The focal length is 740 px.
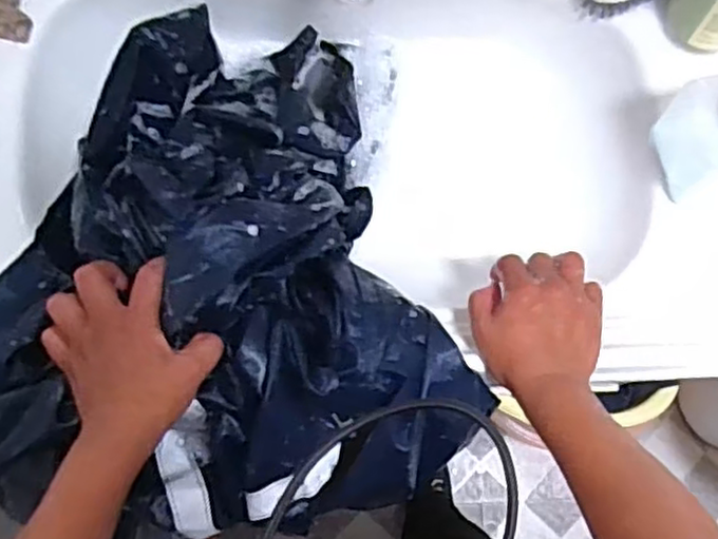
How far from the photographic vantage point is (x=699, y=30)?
62.1 centimetres

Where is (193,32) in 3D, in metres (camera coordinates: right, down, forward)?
(-0.138, -0.206, 0.738)

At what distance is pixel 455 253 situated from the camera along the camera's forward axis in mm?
743

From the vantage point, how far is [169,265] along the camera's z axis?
1.773 feet

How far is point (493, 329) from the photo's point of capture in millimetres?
550

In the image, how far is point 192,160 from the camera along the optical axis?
0.610 m

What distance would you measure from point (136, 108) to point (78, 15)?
83mm

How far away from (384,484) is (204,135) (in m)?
0.320

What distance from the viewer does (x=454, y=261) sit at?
72.7cm

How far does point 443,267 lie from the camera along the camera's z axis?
0.716 m

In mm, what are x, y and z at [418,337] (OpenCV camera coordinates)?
(47, 52, 544)

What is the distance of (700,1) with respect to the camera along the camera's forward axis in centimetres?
60.4

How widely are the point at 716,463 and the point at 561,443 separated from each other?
108.0 centimetres

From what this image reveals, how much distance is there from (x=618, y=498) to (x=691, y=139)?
1.103 feet

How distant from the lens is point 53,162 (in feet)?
2.283

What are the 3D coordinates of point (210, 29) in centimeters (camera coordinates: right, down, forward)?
(-12.7, -21.5, 75.5)

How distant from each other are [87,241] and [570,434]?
39.2cm
